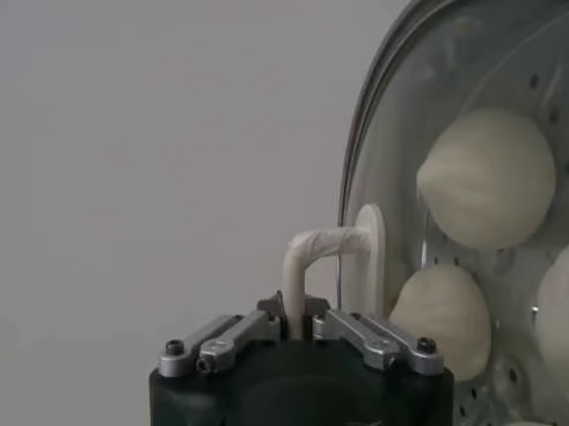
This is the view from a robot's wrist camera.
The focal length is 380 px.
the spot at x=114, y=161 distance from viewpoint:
500 millimetres.
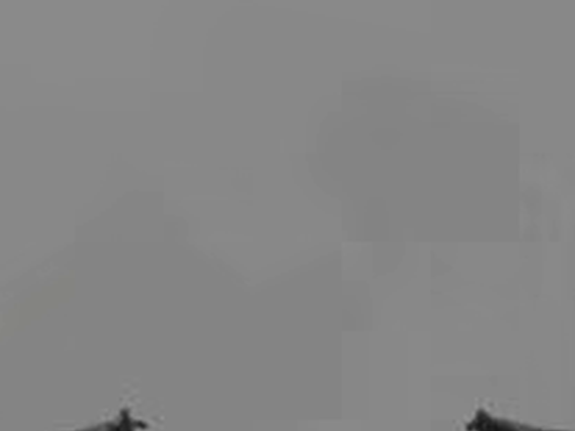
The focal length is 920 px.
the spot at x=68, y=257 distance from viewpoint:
509 millimetres.
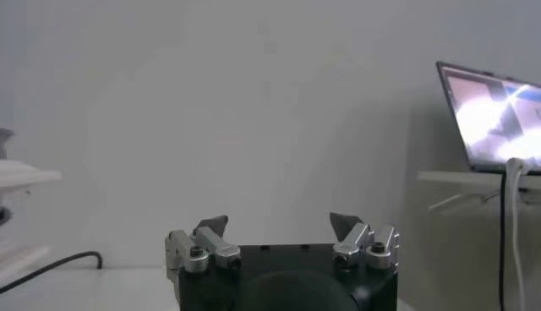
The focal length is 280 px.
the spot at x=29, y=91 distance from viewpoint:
478 millimetres.
